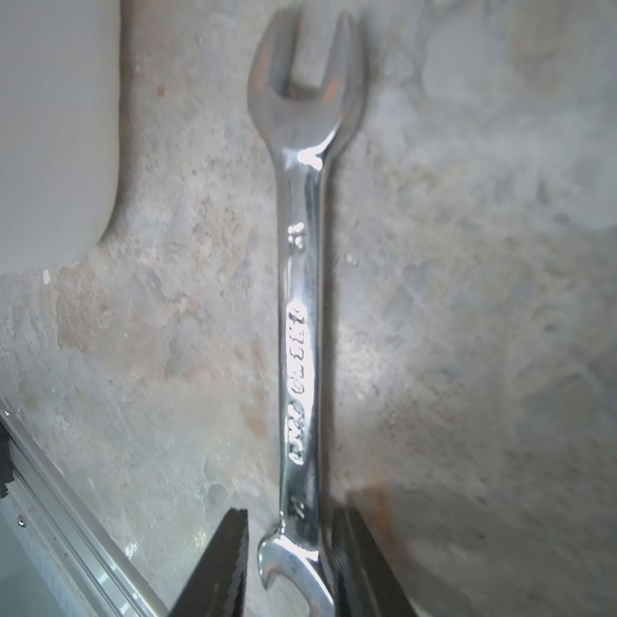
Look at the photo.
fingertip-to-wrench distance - 0.091 meters
